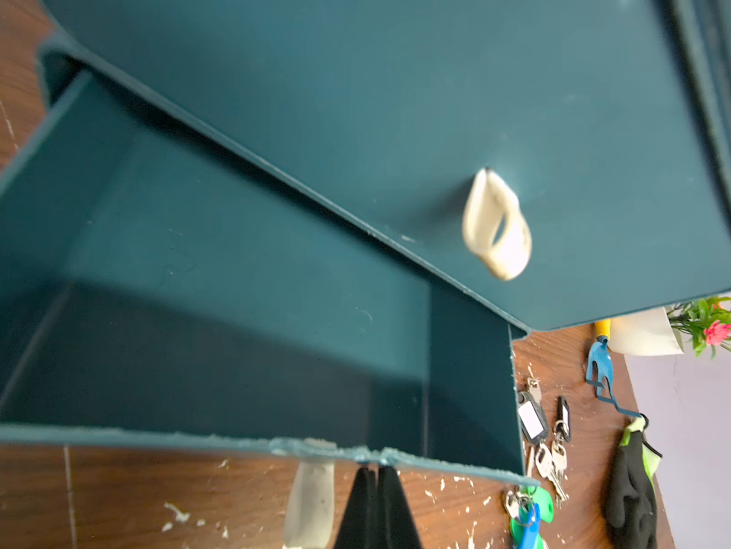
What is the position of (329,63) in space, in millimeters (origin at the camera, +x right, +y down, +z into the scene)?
(-7, -39, 64)

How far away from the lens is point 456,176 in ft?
0.261

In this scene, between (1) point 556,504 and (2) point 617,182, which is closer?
(2) point 617,182

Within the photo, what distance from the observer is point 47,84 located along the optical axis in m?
0.081

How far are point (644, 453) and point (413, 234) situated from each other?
1.887 ft

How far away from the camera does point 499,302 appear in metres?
0.127

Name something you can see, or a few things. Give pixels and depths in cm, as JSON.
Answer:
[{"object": "keys", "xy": [545, 458], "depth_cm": 26.5}, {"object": "black glove", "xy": [631, 490], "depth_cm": 33.0}]

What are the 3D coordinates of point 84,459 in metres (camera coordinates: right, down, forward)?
(-0.092, 0.056, 0.098)

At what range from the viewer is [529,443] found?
0.258 m

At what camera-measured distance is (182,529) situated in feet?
0.345

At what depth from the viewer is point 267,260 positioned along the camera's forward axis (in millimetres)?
138

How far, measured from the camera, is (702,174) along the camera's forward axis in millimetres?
69

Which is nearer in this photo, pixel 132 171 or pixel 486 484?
pixel 132 171

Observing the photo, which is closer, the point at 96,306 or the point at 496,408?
the point at 96,306

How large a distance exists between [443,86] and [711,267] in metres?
0.101

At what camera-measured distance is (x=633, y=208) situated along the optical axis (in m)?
0.079

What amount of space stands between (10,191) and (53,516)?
0.089 metres

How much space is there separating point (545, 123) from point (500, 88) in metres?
0.013
